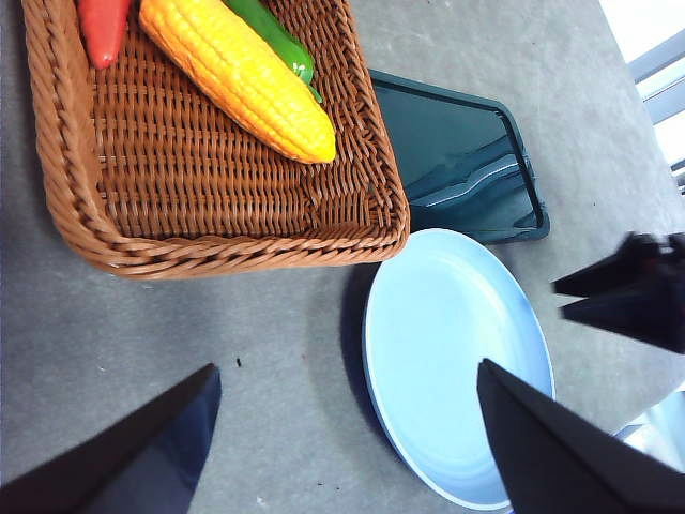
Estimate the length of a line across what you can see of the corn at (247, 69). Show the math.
True size ≈ 5.0 cm
Edges: (213, 103), (271, 46)
Size in the image = √((271 − 213)² + (103 − 46)²) = 81 px
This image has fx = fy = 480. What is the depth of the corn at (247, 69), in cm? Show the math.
Distance from the camera = focal length × true size / size in the image = 480 × 5.0 / 81 = 29.6 cm
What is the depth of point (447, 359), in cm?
37.7
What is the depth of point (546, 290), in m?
0.501
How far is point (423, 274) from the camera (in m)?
0.388
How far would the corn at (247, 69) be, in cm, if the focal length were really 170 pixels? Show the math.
Distance from the camera = focal length × true size / size in the image = 170 × 5.0 / 81 = 10.5 cm
